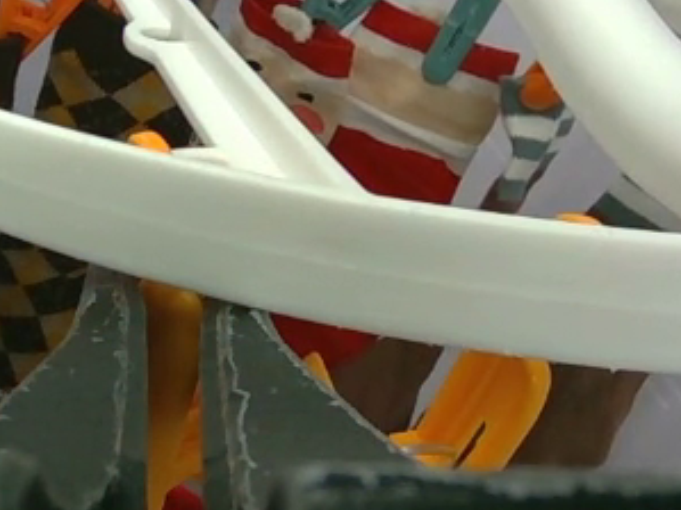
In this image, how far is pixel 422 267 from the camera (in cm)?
11.6

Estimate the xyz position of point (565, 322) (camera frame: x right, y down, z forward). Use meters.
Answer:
(0.025, 0.007, 0.117)

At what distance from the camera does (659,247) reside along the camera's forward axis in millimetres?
115

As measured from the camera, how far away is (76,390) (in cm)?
9.1

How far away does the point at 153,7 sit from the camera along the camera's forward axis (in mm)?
198

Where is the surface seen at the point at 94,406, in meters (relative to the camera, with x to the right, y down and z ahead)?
(-0.022, 0.014, 0.088)

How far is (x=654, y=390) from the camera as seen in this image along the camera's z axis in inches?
21.26

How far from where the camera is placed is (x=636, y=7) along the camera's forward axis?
17.3 cm

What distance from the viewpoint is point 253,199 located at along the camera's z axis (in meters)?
0.116

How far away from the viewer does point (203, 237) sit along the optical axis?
0.387ft

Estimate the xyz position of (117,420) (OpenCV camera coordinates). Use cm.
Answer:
(-2.0, 1.4, 8.6)

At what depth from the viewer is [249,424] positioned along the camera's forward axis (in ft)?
0.280
